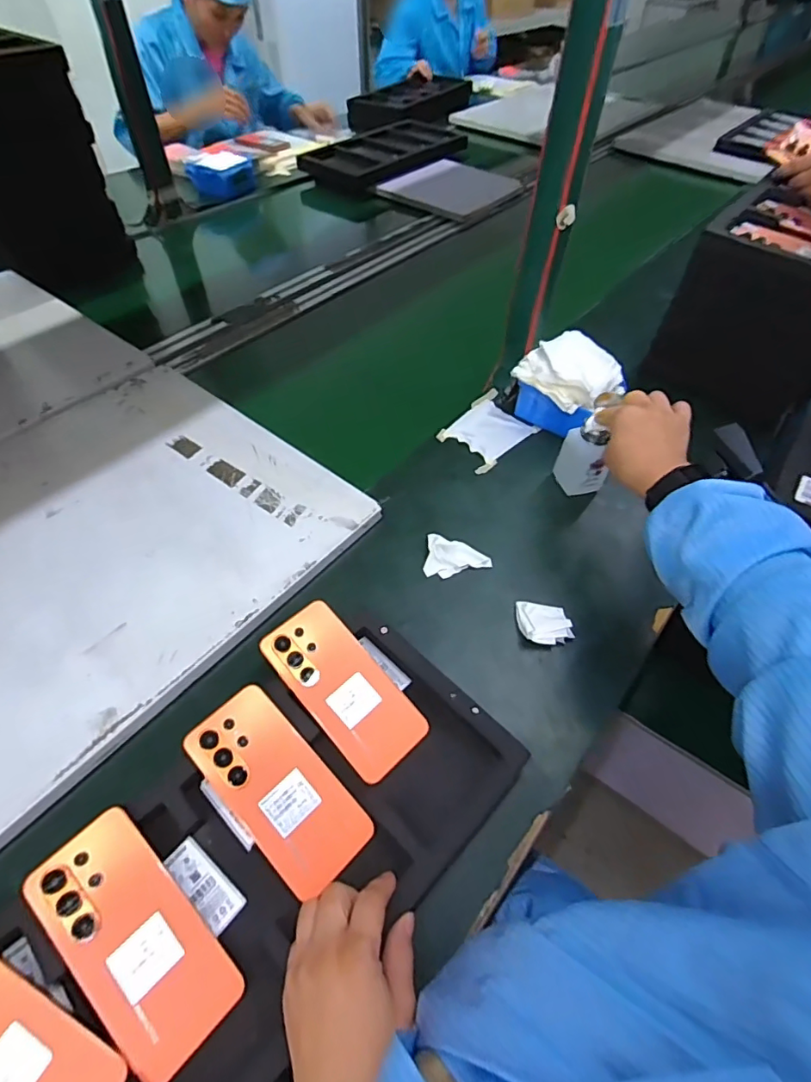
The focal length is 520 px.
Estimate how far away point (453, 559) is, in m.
0.643
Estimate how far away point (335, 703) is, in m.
0.504
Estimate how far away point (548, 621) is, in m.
0.581
